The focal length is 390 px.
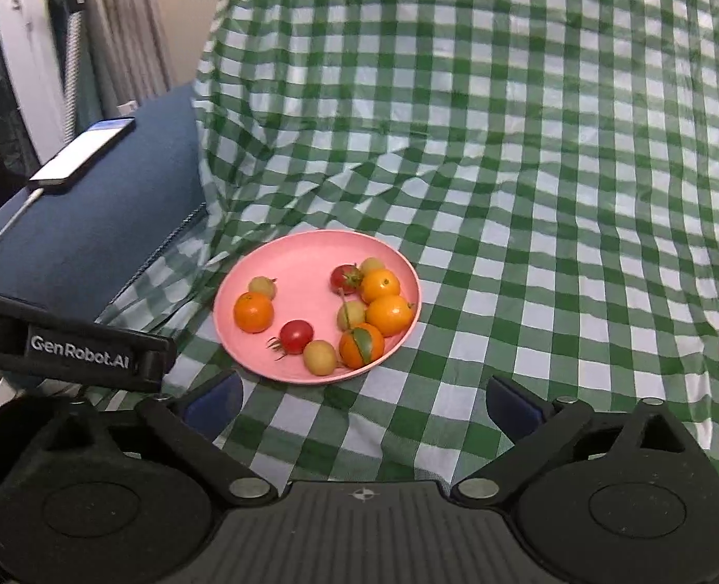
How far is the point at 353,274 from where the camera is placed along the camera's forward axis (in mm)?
382

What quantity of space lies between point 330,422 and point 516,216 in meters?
0.34

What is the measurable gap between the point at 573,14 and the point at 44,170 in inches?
30.96

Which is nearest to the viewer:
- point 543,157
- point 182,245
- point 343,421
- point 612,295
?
point 343,421

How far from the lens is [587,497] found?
0.160ft

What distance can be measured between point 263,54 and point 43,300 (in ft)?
1.67

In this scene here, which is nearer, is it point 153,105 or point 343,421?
point 343,421

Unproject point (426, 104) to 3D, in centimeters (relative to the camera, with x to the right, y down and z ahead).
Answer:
(10.8, -30.5, 57.5)

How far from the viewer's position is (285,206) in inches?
20.16

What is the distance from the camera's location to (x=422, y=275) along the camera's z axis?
1.377 ft

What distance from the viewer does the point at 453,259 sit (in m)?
0.43

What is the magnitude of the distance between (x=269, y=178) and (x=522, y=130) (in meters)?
0.40

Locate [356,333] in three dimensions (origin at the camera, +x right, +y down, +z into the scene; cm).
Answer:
(-0.3, 3.3, 31.4)

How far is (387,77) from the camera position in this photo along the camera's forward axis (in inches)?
22.45

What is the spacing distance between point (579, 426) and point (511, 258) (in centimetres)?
38.1

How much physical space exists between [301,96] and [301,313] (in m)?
0.40

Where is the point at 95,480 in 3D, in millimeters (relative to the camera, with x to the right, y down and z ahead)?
(-46, 33, 50)

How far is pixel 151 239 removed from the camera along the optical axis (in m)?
0.41

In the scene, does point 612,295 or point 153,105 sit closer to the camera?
point 612,295

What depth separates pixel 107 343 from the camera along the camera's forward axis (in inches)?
4.56

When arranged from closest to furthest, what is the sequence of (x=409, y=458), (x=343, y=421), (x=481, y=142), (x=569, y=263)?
(x=409, y=458), (x=343, y=421), (x=569, y=263), (x=481, y=142)

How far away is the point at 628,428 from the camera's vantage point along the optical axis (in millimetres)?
67

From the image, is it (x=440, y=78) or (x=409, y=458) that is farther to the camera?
(x=440, y=78)
